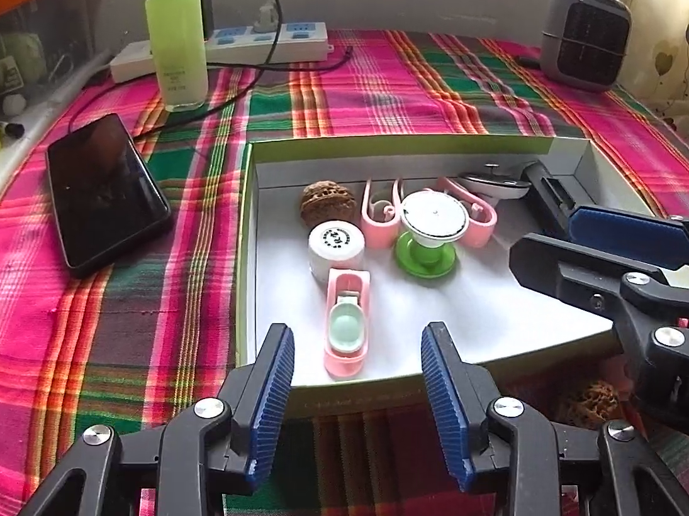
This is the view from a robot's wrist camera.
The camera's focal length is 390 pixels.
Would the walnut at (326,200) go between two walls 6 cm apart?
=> Yes.
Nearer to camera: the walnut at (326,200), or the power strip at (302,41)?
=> The walnut is in front.
